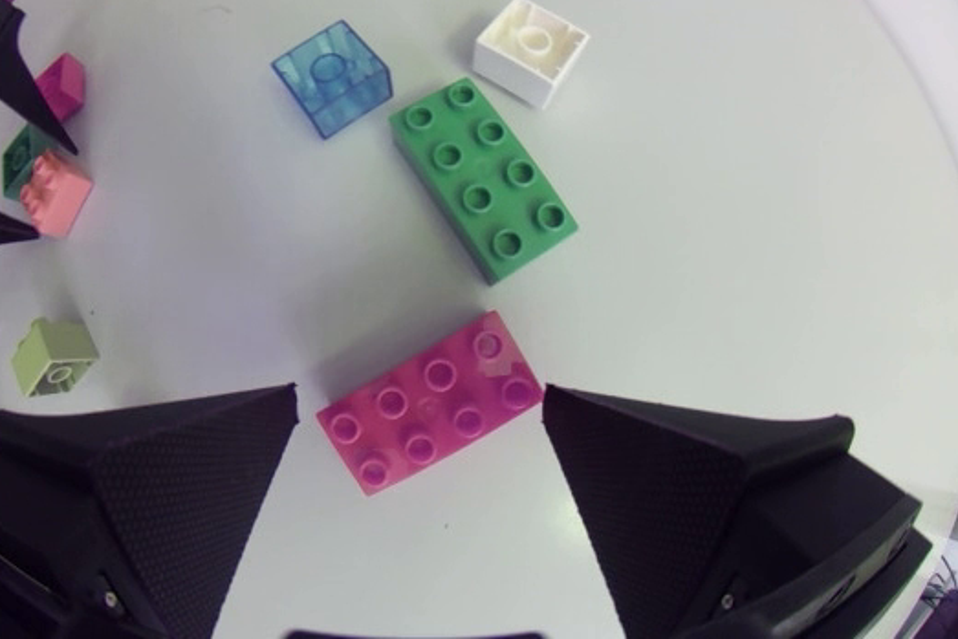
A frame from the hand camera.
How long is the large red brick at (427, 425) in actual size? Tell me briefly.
Roughly 6.3 cm at its longest.
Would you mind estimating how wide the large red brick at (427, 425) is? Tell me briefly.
Somewhere near 3.0 cm.
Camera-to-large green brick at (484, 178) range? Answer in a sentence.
I'd say 12.4 cm.
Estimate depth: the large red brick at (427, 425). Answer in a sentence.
I'd say 11.8 cm.
